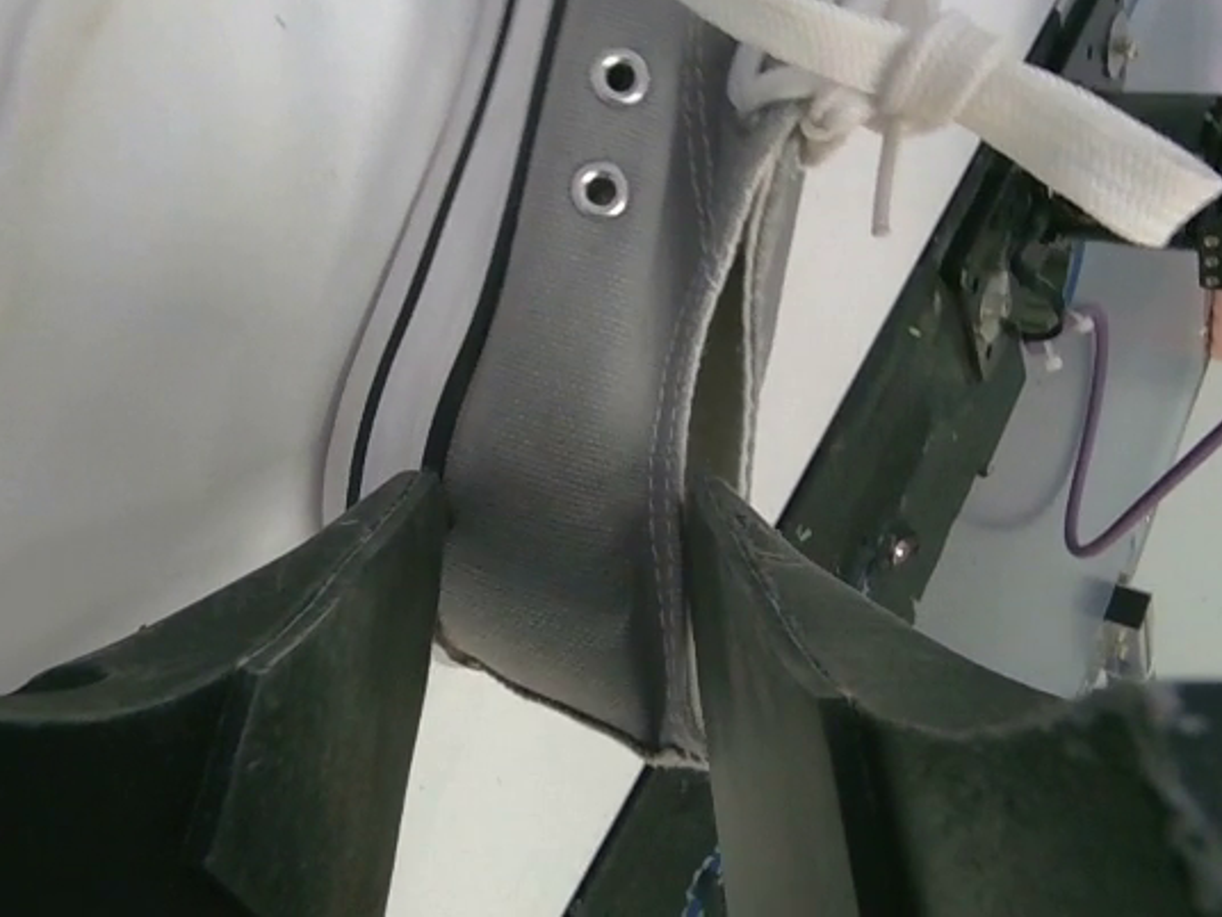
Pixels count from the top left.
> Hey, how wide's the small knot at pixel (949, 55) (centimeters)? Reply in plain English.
Around 1.2 cm, I'd say.
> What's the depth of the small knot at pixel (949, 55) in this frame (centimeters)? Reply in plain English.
The camera is 12.9 cm from the small knot at pixel (949, 55).
